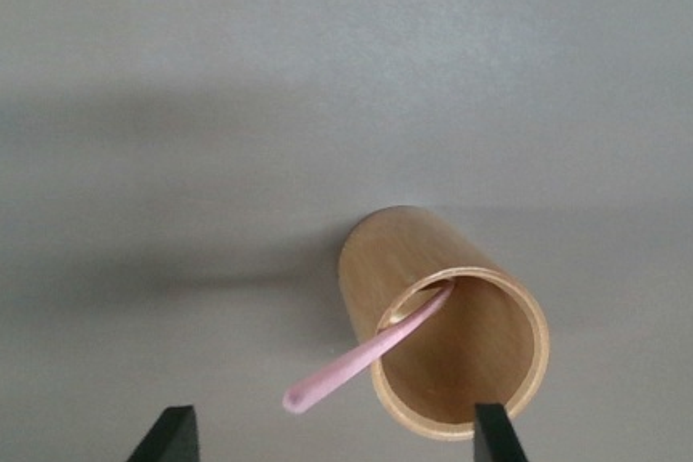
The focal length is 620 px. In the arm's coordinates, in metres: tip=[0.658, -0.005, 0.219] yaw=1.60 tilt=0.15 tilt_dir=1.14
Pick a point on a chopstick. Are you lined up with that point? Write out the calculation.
Chopstick: at (364, 364)
Where the gripper would land: (306, 234)
Error right in the picture ~ 0.016 m
Error up in the picture ~ -0.012 m
Picture right, in the arm's axes = (cos(yaw), sin(yaw)) = (cos(1.60), sin(1.60)) = (-0.029, 1.000)
Picture up, in the arm's axes = (-sin(yaw), cos(yaw)) = (-1.000, -0.029)
Move = error right * picture right + error up * picture up = 0.016 * (-0.029, 1.000) + (-0.012) * (-1.000, -0.029) = (0.012, 0.016) m
New position = tip + move = (0.658, -0.005) + (0.012, 0.016) = (0.670, 0.011) m
Distance to move = sqrt(0.012**2 + 0.016**2) = 0.02000 m
Lined up (within 0.02 m)? 0.02000 >= 0.02, so no
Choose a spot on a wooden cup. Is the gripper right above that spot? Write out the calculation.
Wooden cup: at (461, 334)
Where the gripper would land: (306, 234)
Error right in the picture ~ 0.082 m
Error up in the picture ~ -0.048 m
Picture right, in the arm's axes = (cos(yaw), sin(yaw)) = (cos(1.60), sin(1.60)) = (-0.029, 1.000)
Picture up, in the arm's axes = (-sin(yaw), cos(yaw)) = (-1.000, -0.029)
Move = error right * picture right + error up * picture up = 0.082 * (-0.029, 1.000) + (-0.048) * (-1.000, -0.029) = (0.046, 0.083) m
New position = tip + move = (0.658, -0.005) + (0.046, 0.083) = (0.704, 0.078) m
Distance to move = sqrt(0.046**2 + 0.083**2) = 0.095 m
Lined up (within 0.02 m)? 0.095 >= 0.02, so no
